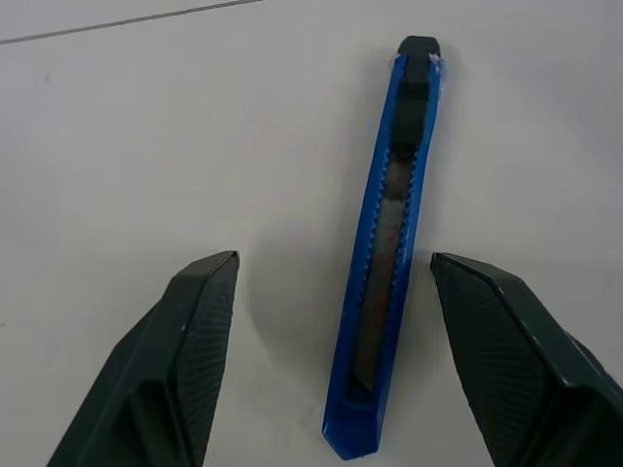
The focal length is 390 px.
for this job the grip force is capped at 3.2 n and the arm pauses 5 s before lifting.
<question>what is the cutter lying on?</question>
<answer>a plain whitish surface</answer>
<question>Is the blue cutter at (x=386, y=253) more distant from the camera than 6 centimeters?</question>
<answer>yes</answer>
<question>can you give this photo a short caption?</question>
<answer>a slim blue cutter lies between two dark gripper fingers on a pale surface.</answer>
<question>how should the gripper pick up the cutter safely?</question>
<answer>grip the sides of its body, keep the blade retracted</answer>
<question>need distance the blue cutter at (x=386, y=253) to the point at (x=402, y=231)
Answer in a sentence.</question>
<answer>It's about 0.7 centimeters.</answer>
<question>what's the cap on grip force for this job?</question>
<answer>the grip force is capped at 3.2 n.</answer>
